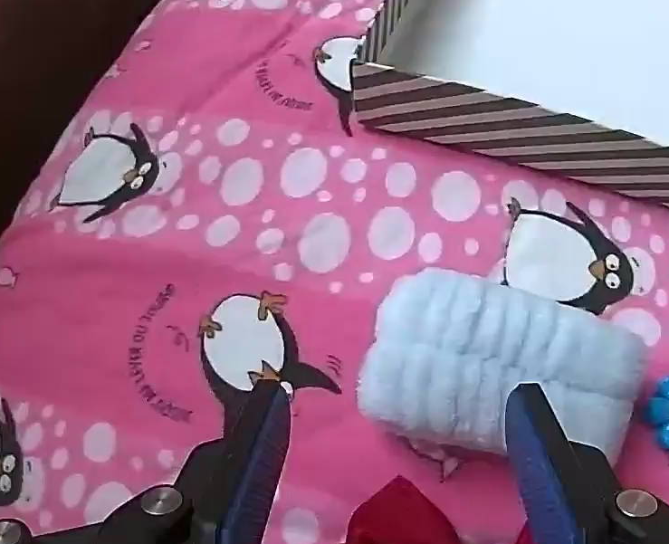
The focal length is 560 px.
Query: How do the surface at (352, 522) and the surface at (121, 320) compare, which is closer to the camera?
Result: the surface at (352, 522)
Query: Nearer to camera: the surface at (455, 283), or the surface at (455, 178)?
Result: the surface at (455, 283)
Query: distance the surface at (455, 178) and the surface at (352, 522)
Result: 13.5cm
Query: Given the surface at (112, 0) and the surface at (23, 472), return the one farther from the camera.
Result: the surface at (112, 0)
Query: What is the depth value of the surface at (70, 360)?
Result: 19.3cm
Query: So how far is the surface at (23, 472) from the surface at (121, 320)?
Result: 7.0cm
